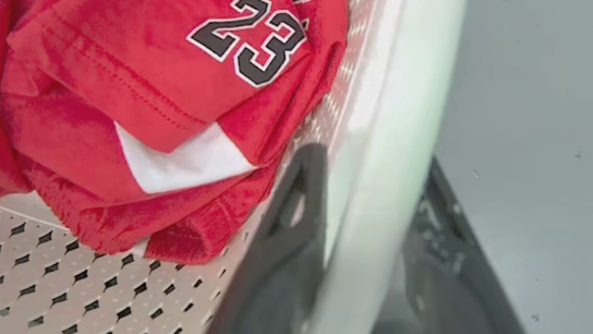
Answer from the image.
- please estimate depth for the spot at pixel (x=578, y=230)
(Unit: cm)
- ~36.6 centimetres
- Estimate the distance that separates the spot at pixel (x=481, y=35) and the spot at pixel (x=486, y=181). (Unit: cm)
- ~10.4 centimetres
- From this vantage point, how far off is the spot at pixel (x=486, y=181)? (Unit: cm)
- ~37.2 centimetres
- Does the gap between the lens and the spot at pixel (x=536, y=191) exceed 30 centimetres? Write 1 for yes and 0 for no.
- 1
- How far is the spot at pixel (x=481, y=35) from me, looking through this camera? (Unit: cm)
- ~35.7 centimetres
- Calculate the distance from the spot at pixel (x=546, y=297) to the spot at pixel (x=536, y=191). (Unit: cm)
- ~7.9 centimetres
- How far into the scene is the spot at pixel (x=546, y=297), counting from the camera? (Unit: cm)
- ~37.8 centimetres
